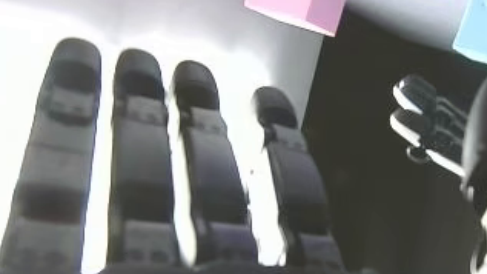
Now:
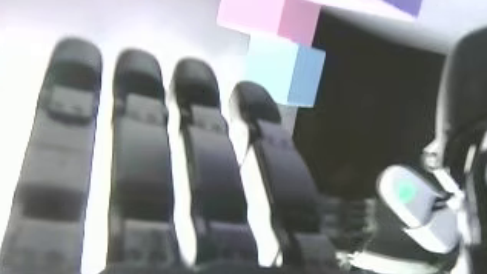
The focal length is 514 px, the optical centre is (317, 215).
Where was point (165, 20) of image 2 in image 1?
[184, 1]
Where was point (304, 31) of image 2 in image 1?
[328, 16]
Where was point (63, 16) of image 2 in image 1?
out of view
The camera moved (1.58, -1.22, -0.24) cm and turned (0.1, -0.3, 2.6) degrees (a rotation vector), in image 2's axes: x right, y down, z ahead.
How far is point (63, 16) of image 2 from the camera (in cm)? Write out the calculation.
In image 1: out of view, so can't triangulate
Estimated depth ≈ 50.2 cm
